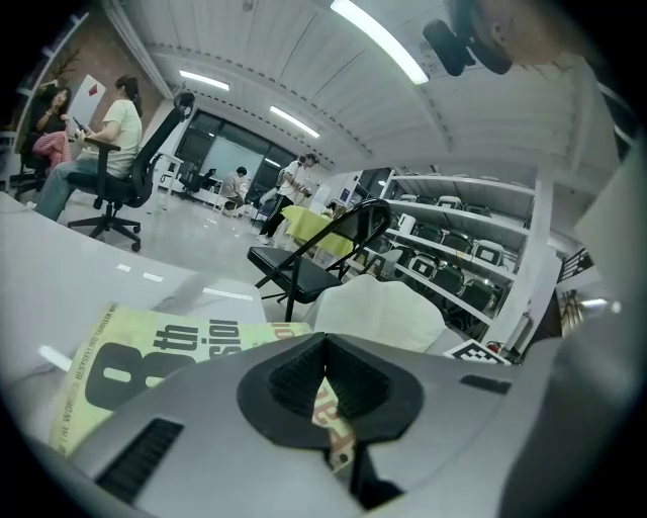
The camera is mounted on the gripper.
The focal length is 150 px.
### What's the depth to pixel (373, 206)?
Around 1.5 feet

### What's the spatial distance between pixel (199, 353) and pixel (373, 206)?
Around 1.7 feet

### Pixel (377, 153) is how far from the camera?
Around 10.4 feet

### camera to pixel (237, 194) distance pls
Around 10.5 feet

